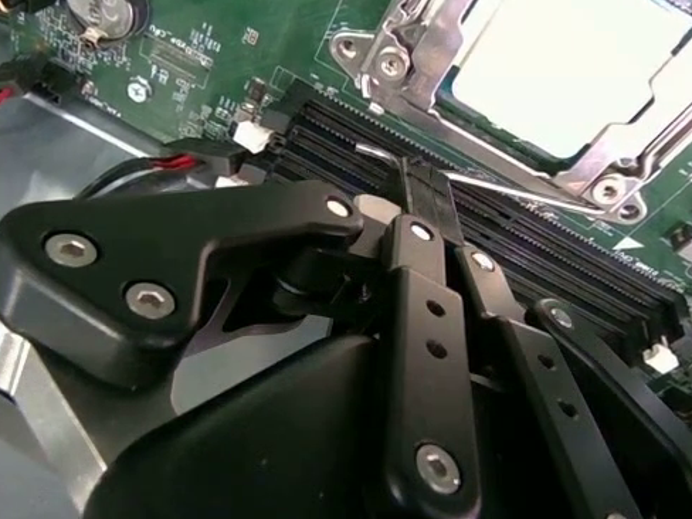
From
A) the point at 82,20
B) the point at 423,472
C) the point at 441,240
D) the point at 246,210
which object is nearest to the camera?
the point at 423,472

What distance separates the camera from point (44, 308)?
71mm

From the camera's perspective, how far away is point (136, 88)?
17.4 cm

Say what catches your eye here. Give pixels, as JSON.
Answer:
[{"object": "thin wire locking lever", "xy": [525, 194]}]

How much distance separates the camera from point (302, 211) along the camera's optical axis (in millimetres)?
108

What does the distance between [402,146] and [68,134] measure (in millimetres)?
106

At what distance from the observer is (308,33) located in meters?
0.150

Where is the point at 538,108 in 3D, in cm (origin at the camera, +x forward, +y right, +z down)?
(13.9, 4.9, -3.8)

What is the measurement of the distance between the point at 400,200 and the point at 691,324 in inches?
4.40

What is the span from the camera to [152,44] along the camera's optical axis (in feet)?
0.539

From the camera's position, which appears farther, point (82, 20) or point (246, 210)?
point (82, 20)

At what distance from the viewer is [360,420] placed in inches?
3.01

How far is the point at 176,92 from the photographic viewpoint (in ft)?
0.568

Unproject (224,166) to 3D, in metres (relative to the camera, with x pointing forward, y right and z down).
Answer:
(0.161, -0.034, -0.027)

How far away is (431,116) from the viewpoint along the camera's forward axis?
151 mm

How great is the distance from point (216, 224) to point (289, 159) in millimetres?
83

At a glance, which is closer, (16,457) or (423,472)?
(423,472)
